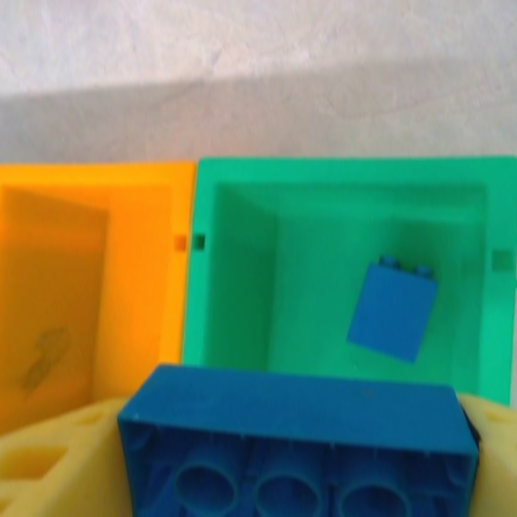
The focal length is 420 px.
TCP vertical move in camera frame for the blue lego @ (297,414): Up
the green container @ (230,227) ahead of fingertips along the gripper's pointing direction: 10 cm
